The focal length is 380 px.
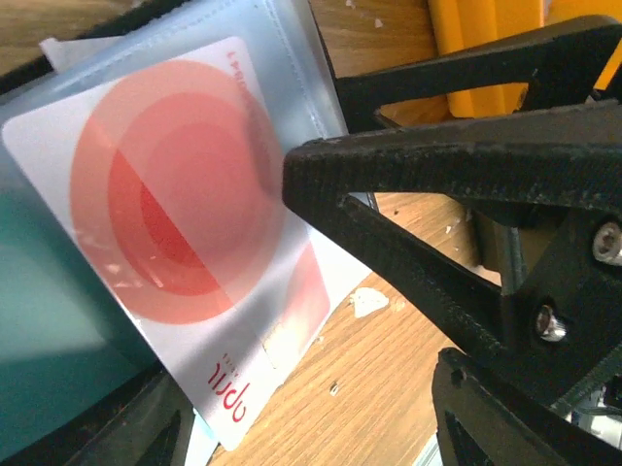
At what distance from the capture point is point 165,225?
8.0cm

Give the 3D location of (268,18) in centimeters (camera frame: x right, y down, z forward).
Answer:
(-1.0, -5.2, 9.0)

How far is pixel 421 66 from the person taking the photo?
0.362 ft

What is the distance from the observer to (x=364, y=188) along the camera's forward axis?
0.260 feet

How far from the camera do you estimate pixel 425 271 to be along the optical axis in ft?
0.281

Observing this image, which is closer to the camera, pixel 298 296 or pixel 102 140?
pixel 102 140

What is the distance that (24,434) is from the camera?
7.4 centimetres

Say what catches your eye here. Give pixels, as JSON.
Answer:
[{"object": "teal card", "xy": [44, 330]}]

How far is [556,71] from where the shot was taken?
103 mm

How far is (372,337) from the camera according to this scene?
175 mm

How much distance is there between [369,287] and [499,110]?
0.094m

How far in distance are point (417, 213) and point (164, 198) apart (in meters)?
0.134

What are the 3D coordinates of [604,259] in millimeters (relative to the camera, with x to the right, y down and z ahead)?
(51, 4, 66)

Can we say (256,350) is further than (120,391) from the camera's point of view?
Yes

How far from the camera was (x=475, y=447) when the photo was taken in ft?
0.259

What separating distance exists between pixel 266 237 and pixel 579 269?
6.9 cm

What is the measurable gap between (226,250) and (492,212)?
0.096m

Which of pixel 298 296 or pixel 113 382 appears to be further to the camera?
pixel 298 296
